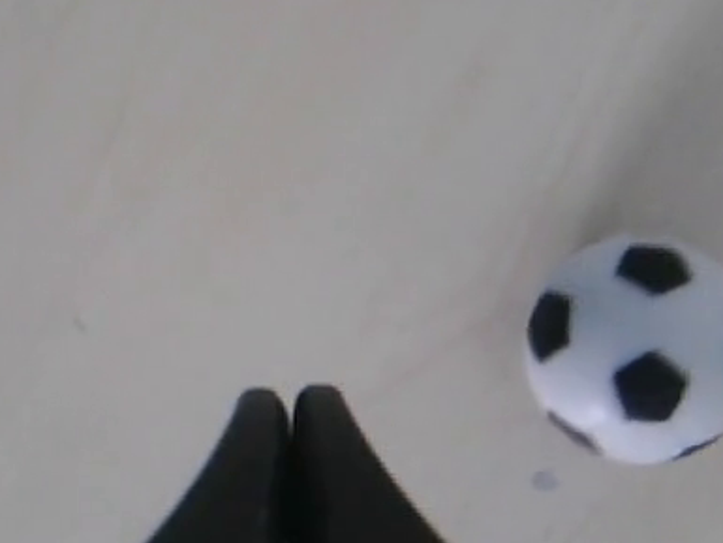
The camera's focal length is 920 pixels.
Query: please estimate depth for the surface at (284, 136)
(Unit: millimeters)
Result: Somewhere near 166 millimeters.
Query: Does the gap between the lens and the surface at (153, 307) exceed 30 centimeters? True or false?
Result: false
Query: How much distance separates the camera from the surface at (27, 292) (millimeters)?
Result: Close to 174 millimeters.
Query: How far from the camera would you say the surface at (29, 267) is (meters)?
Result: 0.173 meters.
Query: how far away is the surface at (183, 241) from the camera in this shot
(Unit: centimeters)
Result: It's about 17.1 centimeters away.
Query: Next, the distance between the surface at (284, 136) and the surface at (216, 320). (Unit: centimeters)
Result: They're about 3.8 centimeters apart.
